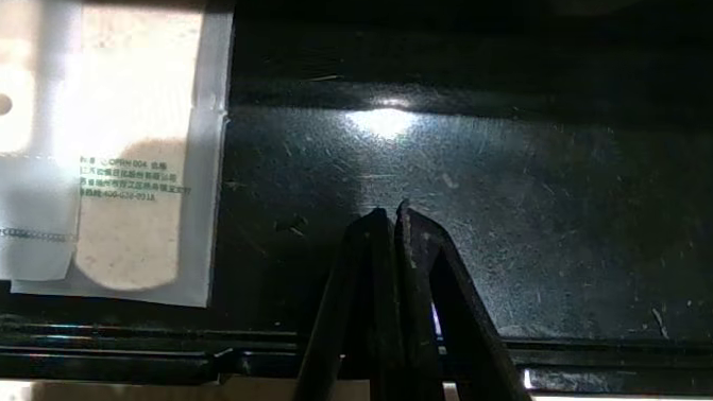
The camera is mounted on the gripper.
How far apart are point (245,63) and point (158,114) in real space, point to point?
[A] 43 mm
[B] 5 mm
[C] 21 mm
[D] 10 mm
[C] 21 mm
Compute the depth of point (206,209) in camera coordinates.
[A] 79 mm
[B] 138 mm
[B] 138 mm
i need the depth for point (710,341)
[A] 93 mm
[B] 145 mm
[B] 145 mm
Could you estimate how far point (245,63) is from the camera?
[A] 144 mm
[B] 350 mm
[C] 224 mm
[A] 144 mm
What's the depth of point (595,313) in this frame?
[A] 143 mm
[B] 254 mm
[A] 143 mm
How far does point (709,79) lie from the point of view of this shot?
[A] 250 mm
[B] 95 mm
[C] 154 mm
[C] 154 mm
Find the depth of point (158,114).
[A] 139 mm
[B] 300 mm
[A] 139 mm
